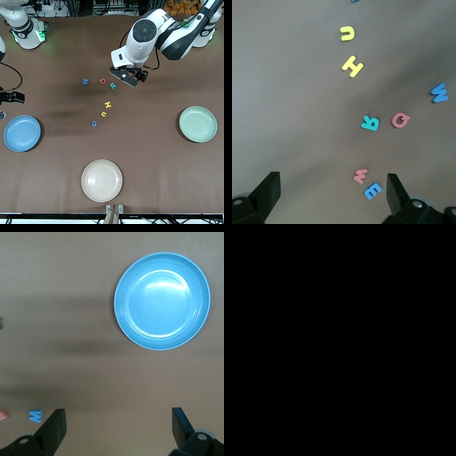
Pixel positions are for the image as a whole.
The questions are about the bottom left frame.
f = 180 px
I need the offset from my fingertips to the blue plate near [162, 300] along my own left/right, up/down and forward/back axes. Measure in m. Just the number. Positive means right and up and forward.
(0.079, 0.127, 0.239)

